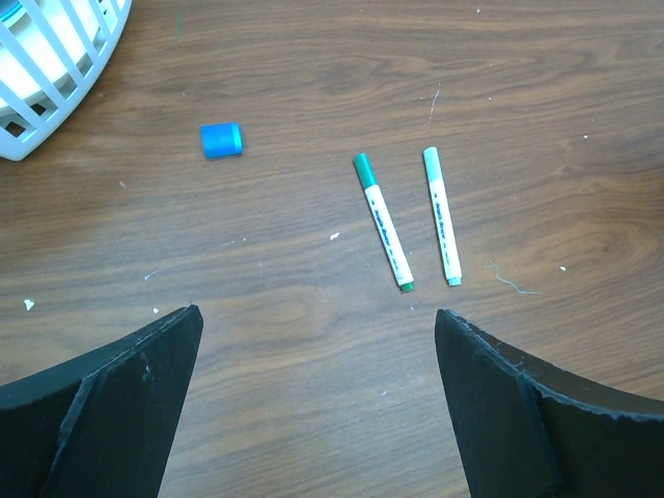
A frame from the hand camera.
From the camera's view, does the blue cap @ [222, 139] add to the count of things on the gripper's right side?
No.
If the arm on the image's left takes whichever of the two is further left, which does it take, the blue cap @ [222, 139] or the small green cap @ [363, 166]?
The blue cap.
